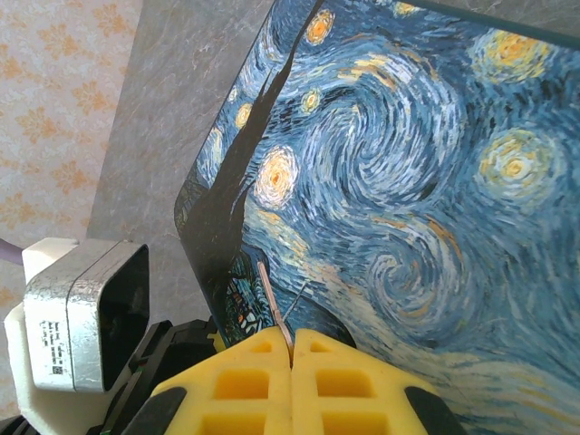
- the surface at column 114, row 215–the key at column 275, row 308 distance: 17.7 inches
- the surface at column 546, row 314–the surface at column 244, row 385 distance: 2.4 inches
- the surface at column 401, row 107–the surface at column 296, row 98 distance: 1.7 inches
